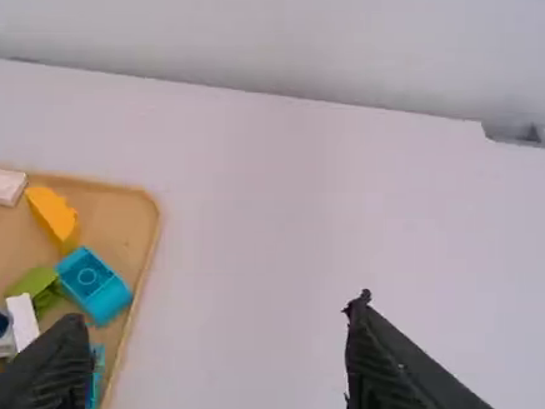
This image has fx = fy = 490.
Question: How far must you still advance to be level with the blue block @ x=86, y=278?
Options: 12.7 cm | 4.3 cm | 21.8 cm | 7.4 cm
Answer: 21.8 cm

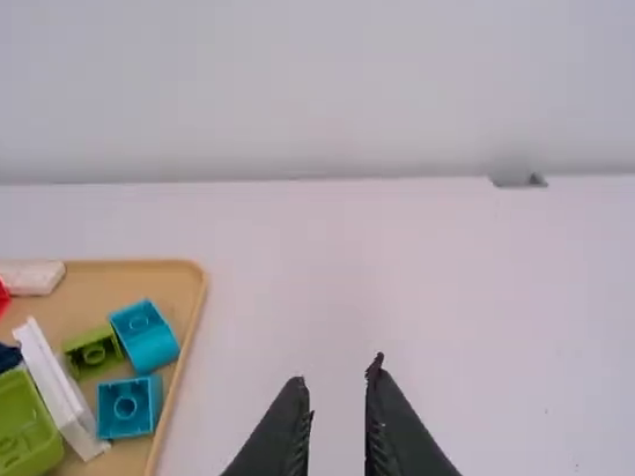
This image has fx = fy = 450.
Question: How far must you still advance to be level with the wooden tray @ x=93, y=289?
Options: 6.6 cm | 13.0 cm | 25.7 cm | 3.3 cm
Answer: 25.7 cm

